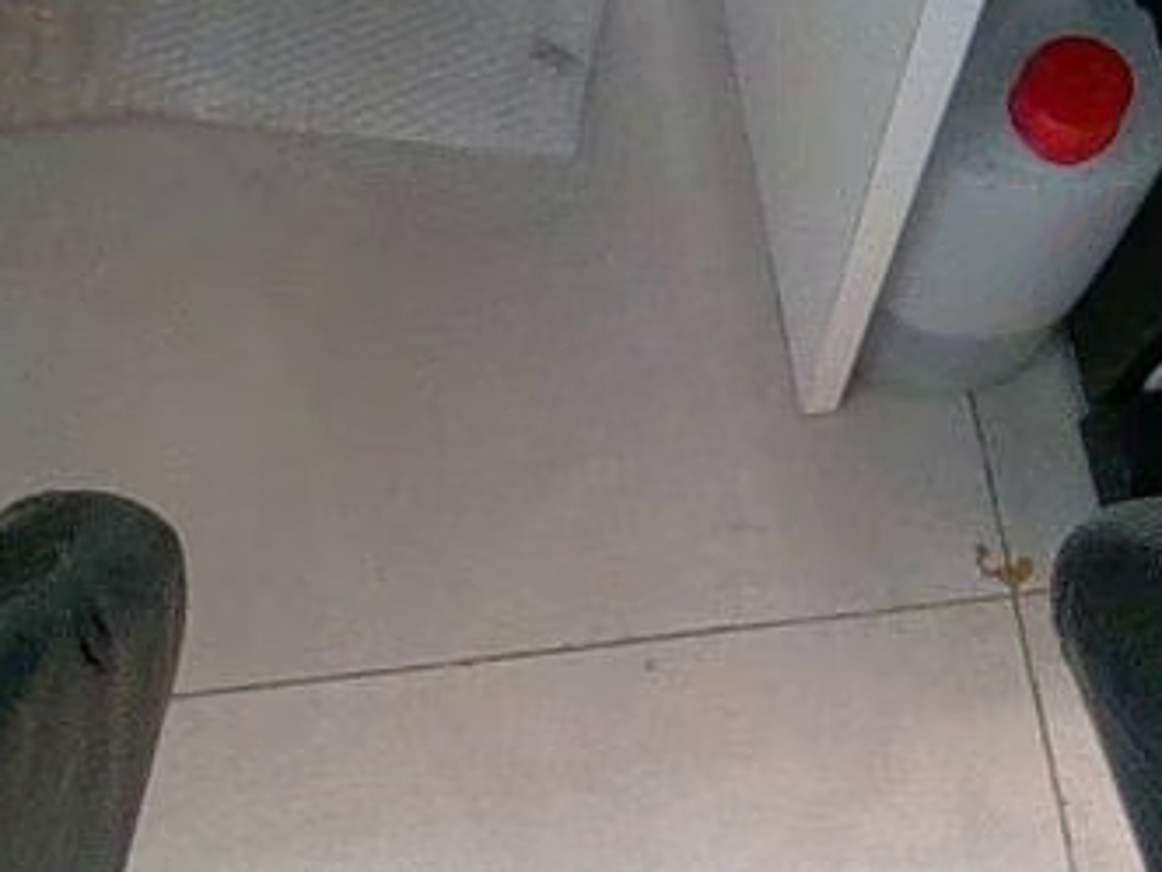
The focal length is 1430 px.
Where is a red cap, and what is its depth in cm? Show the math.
Position in the image: (1069, 99)
Edges: (1043, 154), (1099, 42)
Apparent span = sqrt((1099 - 1043)**2 + (154 - 42)**2) = 125 px
True span ~ 4.3 cm
Distance from the camera = focal length * true span / apparent span = 1430 * 4.3 / 125 = 49.2 cm
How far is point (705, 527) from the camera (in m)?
0.71
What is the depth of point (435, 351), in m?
0.74
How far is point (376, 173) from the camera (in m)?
0.78
